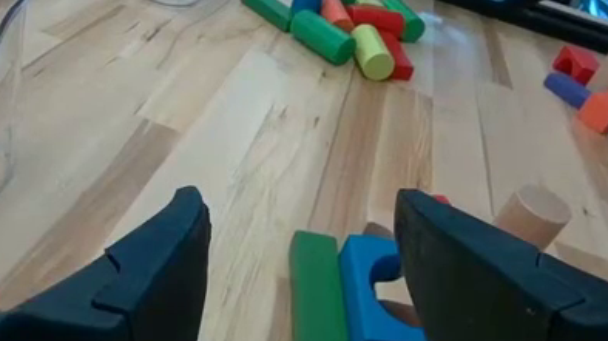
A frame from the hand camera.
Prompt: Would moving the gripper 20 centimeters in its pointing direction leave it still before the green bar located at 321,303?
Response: No

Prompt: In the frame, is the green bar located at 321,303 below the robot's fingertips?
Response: Yes

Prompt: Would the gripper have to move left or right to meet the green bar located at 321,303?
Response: Right

